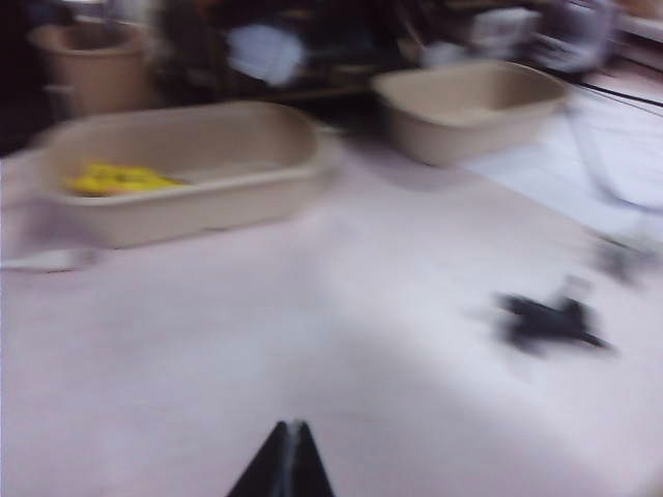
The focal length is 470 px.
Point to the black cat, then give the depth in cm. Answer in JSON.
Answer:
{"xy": [549, 322], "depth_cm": 25.9}

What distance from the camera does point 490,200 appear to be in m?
0.370

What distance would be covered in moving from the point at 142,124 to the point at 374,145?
197 millimetres

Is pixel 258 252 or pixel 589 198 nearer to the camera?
pixel 258 252

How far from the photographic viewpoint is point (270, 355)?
244mm

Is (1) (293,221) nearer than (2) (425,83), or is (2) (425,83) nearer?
(1) (293,221)

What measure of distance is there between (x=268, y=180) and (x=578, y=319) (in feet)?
0.643

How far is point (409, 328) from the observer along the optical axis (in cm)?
26.4

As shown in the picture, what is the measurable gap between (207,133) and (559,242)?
267 mm

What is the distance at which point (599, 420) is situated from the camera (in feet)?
0.747

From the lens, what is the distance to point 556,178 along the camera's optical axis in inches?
15.86

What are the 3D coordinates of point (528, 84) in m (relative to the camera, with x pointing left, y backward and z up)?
(-0.187, -0.469, 0.164)

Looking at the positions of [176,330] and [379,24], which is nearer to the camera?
[176,330]

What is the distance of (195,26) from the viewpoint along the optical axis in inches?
14.69

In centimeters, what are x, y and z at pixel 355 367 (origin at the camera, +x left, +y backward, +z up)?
(-0.8, -24.2, -6.0)

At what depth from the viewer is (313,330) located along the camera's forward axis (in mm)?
258

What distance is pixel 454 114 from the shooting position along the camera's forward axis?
1.579 ft

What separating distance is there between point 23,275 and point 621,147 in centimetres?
50.3
